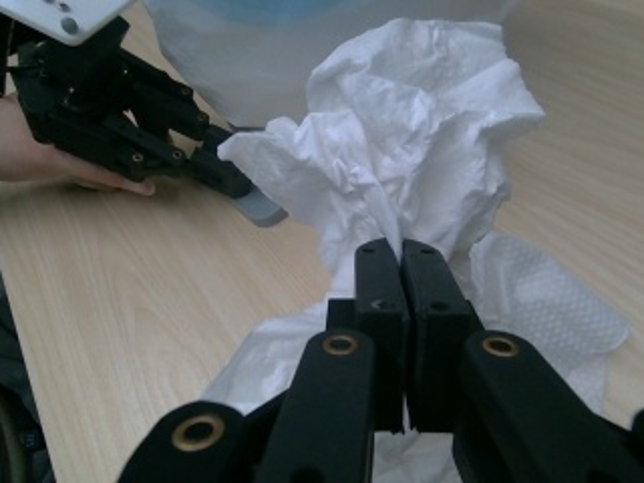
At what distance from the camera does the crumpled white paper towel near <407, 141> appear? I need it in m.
Approximately 0.122 m
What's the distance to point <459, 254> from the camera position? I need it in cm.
Approximately 14.0 cm
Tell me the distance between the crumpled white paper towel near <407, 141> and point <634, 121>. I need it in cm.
Approximately 25.0 cm
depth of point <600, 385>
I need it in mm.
Approximately 191 mm
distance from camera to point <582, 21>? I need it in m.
Approximately 0.356 m
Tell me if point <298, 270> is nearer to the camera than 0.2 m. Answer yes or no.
No
